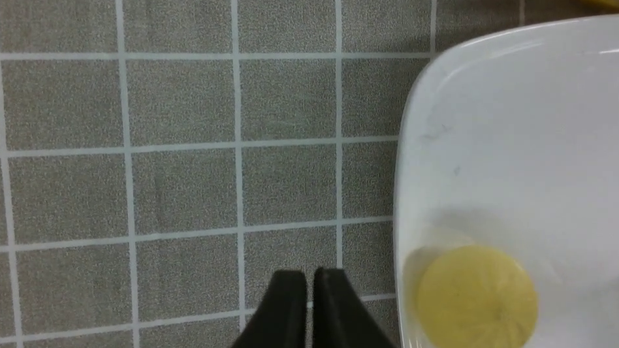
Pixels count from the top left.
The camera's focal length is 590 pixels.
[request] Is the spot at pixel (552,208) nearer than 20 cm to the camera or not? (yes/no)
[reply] No
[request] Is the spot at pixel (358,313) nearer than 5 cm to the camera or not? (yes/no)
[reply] No
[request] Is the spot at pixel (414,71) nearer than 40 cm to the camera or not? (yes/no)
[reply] Yes
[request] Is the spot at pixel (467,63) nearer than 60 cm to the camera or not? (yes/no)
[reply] Yes
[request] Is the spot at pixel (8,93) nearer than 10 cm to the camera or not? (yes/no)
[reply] No
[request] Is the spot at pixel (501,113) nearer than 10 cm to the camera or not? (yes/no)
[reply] No
